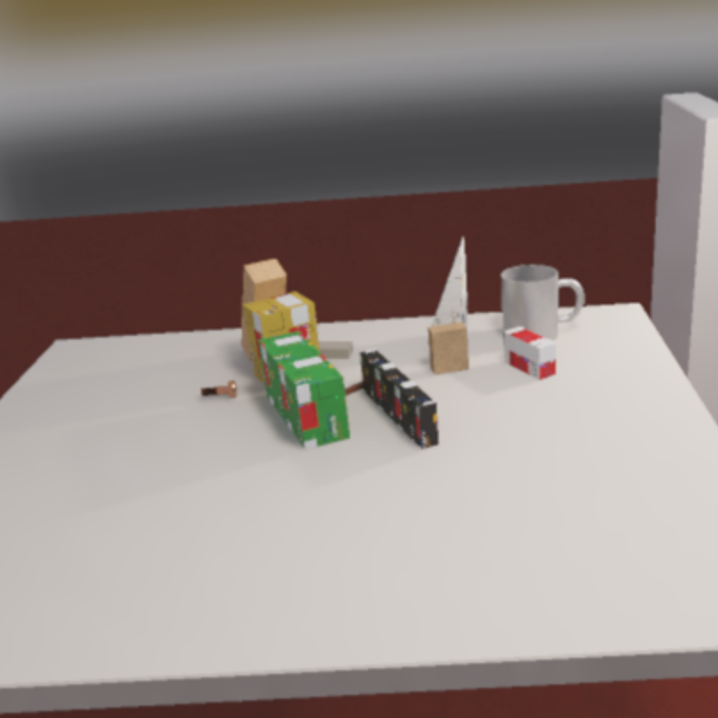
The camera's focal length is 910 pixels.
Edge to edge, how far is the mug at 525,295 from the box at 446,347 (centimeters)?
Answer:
9.0 cm
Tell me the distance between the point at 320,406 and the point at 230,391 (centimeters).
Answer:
19.3 cm
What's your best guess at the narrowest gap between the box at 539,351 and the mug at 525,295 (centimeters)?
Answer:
4.1 cm
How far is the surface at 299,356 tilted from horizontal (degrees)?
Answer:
0°
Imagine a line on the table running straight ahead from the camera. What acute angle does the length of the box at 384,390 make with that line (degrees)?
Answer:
18°
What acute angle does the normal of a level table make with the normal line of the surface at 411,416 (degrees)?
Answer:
90°
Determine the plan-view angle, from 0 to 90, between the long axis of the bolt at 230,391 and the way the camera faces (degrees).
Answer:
88°
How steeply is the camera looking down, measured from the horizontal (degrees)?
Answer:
23°
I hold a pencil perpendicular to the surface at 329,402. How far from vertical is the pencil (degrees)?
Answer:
90°
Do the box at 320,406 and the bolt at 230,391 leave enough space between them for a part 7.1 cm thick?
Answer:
no
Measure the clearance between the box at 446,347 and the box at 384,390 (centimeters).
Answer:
7.6 cm
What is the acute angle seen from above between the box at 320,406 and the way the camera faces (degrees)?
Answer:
18°
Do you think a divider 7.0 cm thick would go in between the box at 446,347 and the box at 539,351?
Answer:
no
